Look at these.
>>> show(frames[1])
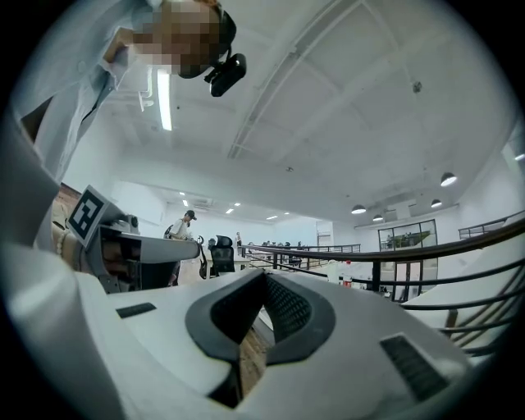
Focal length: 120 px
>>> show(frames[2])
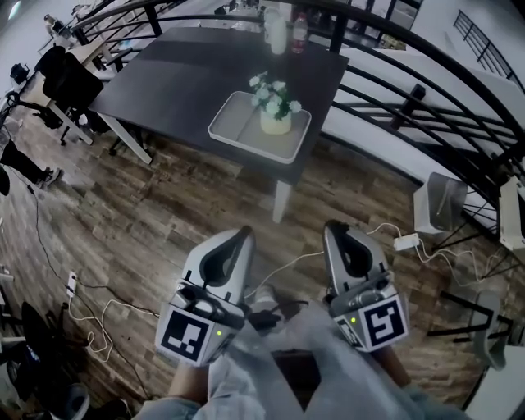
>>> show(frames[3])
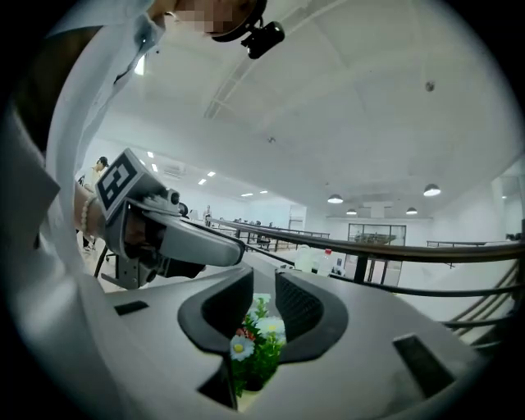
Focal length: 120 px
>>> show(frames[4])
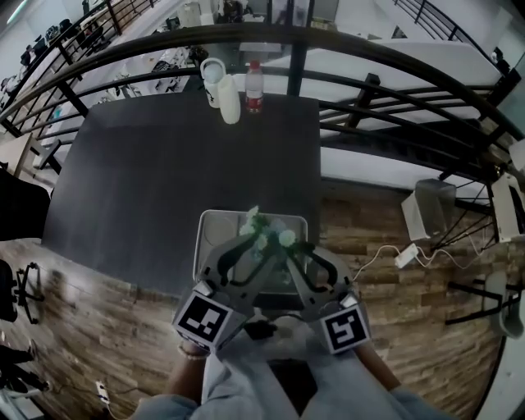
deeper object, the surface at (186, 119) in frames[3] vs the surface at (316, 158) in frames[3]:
The surface at (316, 158) in frames[3].
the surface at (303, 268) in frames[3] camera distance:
0.56 metres.
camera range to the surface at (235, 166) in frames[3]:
3.15 metres.
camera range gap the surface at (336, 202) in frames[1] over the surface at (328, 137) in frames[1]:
2.31 metres.
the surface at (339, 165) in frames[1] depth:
3.45 metres.
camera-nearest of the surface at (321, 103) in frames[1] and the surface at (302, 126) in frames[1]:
The surface at (321, 103) in frames[1].
